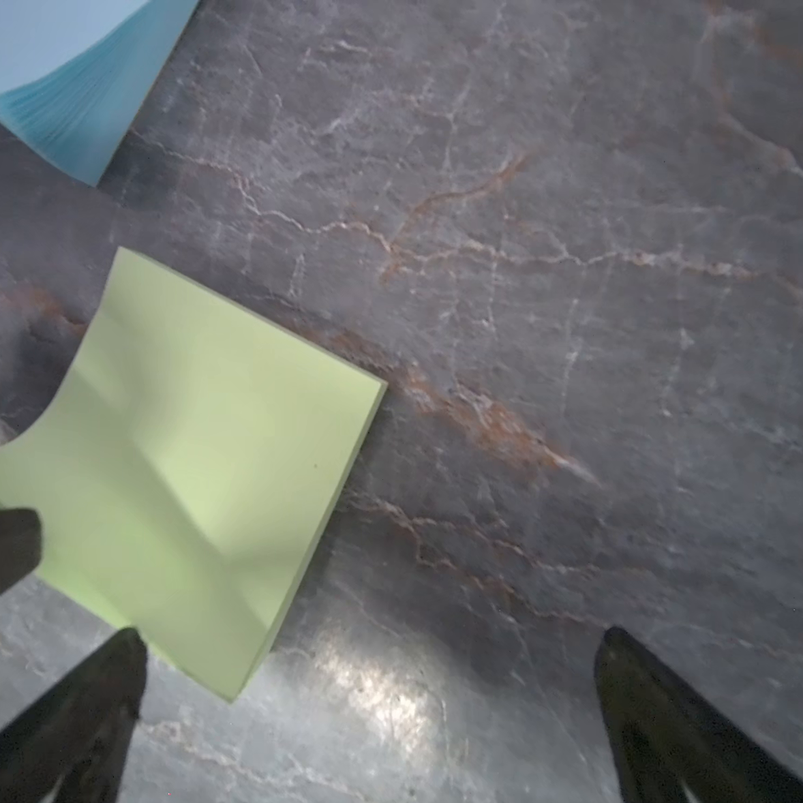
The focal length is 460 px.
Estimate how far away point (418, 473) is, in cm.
11.5
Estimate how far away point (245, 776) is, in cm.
12.2
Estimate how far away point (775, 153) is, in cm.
10.3
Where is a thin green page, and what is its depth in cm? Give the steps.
Position in the image: (182, 461)
Endpoints: (63, 382), (314, 547)
Apparent size = √((314 - 63)² + (547 - 382)²) = 300 px
Physical size ≈ 7.8 cm
Depth = focal length · physical size / apparent size = 460 · 7.8 / 300 = 12.0 cm
